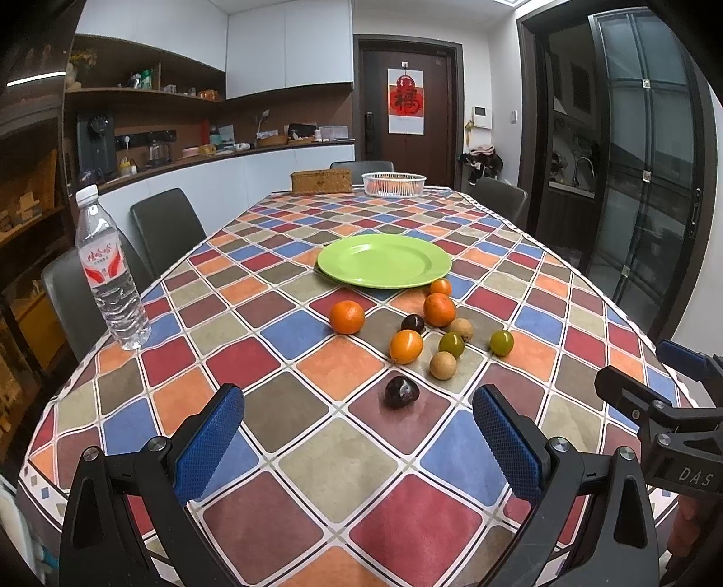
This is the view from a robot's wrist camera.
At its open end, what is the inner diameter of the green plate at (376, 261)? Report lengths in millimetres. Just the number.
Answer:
191
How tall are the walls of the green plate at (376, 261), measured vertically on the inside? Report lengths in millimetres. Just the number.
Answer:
15
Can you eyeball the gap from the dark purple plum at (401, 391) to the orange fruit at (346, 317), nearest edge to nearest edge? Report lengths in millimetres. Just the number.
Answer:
86
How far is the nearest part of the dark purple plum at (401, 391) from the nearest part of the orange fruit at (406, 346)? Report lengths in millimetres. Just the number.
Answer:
33
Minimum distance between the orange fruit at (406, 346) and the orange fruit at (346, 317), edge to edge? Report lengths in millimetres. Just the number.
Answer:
46
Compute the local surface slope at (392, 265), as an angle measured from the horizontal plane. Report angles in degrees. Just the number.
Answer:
1
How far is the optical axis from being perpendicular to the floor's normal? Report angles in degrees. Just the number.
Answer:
30
